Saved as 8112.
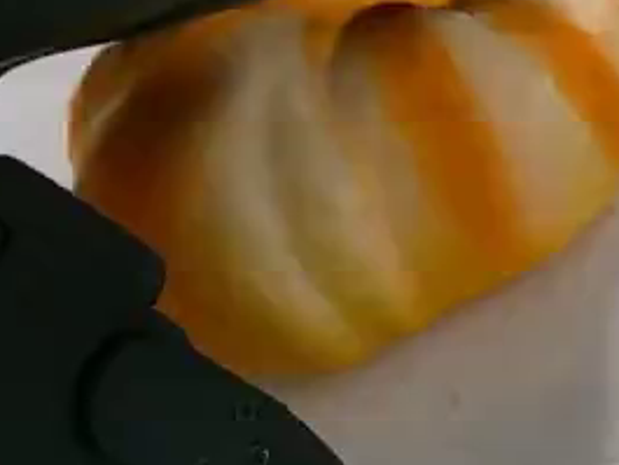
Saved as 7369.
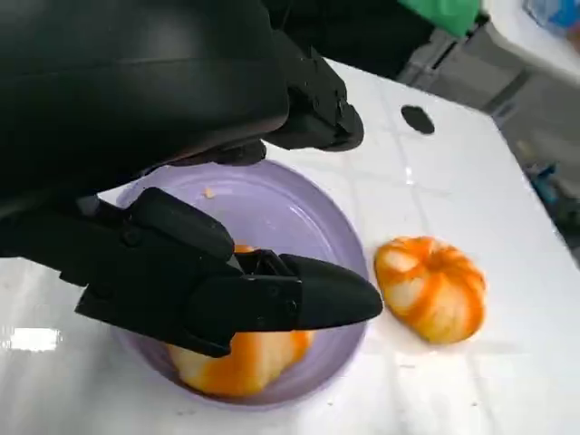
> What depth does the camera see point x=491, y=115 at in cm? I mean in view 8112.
14.1 cm
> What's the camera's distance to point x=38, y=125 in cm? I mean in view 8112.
24.7 cm
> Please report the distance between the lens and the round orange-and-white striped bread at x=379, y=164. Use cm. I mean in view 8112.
13.9 cm
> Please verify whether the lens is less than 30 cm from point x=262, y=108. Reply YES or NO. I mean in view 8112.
YES
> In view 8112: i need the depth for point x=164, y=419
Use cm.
10.1 cm
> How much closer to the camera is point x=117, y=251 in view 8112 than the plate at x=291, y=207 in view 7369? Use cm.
22.3 cm
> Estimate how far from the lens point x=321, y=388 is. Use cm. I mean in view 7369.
22.2 cm
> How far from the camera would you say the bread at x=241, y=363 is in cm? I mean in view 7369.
19.8 cm
